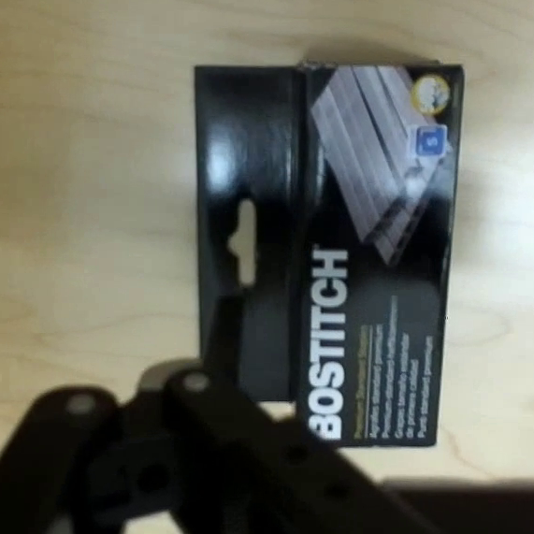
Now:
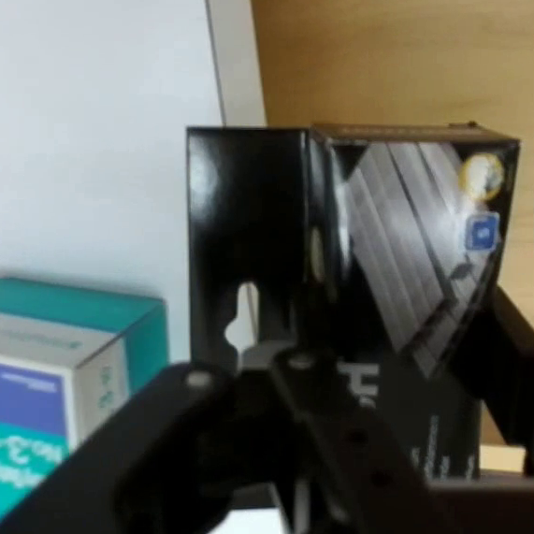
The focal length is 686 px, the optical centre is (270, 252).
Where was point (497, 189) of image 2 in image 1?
moved
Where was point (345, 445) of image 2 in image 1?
on the gripper
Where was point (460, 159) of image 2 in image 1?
moved
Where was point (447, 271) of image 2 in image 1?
moved
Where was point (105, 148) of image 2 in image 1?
out of view
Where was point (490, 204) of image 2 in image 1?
moved
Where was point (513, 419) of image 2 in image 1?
on the gripper
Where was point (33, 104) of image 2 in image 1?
out of view
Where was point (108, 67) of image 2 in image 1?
out of view
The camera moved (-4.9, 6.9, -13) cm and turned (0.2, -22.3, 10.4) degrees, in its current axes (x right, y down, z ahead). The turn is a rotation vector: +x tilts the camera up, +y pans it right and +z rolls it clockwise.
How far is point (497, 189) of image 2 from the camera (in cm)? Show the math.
Match in image 1: it moved, so can't triangulate
Depth ≈ 14.0 cm
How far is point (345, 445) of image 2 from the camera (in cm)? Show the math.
Match in image 1: it moves with the camera, so can't triangulate
Depth ≈ 9.5 cm
